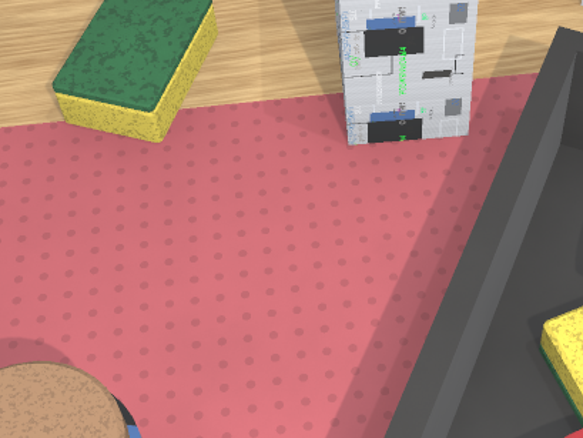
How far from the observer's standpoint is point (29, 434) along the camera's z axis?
0.398 meters

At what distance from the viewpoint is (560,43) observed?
528 mm

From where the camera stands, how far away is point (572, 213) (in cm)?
55.6

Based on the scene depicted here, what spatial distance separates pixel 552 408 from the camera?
0.496 meters

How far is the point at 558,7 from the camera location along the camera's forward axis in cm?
64.8

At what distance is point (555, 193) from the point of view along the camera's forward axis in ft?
1.851

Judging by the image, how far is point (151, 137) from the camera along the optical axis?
603 mm

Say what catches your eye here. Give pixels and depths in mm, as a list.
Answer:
- sponge (137, 59): 601 mm

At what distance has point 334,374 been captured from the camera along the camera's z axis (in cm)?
51.9
